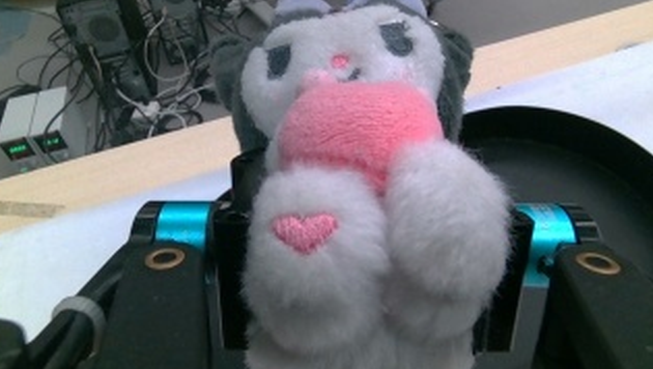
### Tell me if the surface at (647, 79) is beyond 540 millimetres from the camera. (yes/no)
no

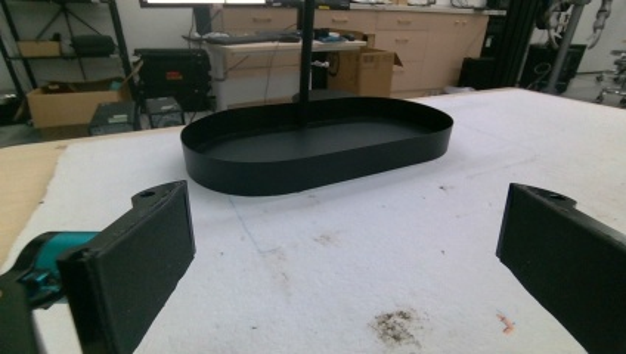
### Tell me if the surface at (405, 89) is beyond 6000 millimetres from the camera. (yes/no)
no

